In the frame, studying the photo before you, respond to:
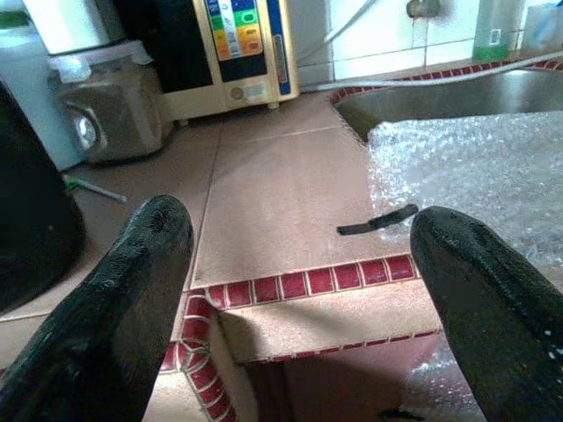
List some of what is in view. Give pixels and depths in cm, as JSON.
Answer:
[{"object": "thin black strip", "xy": [378, 221], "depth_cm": 28.1}]

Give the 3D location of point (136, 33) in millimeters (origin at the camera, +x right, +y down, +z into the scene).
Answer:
(-200, -240, 477)

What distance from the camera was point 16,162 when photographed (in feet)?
0.824

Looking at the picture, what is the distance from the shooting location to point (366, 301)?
249mm

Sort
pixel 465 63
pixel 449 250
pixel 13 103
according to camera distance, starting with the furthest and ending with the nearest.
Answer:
pixel 465 63 → pixel 13 103 → pixel 449 250

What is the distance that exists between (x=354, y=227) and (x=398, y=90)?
17.41 inches

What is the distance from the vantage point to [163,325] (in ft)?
0.258

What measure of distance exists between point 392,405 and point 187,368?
0.308 metres

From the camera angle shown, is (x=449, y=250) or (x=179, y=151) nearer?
(x=449, y=250)

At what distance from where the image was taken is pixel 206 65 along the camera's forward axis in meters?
0.504

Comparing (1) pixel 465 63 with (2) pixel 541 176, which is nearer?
(2) pixel 541 176

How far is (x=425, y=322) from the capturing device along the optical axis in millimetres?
261

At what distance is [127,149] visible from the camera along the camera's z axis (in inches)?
17.95

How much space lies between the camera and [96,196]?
1.323 ft

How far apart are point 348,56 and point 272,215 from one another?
48.2 cm

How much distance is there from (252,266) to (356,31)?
0.563 meters

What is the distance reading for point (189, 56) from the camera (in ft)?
1.625

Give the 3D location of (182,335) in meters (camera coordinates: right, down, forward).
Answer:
(-0.063, 0.077, 0.218)
